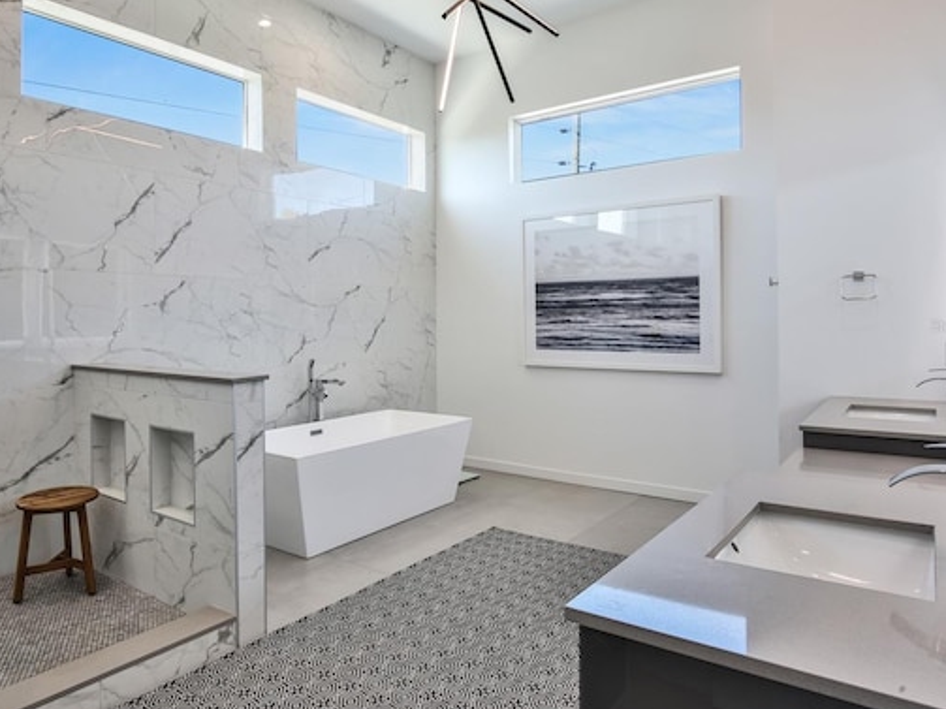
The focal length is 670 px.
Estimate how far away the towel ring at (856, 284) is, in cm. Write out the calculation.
Opposite edges: (840, 286), (877, 286)
Physical span ≈ 19.7 cm
Span in the image = 877 - 840 = 37 px
Distance from the camera = focal length * physical span / span in the image = 670 * 19.7 / 37 = 356.7 cm
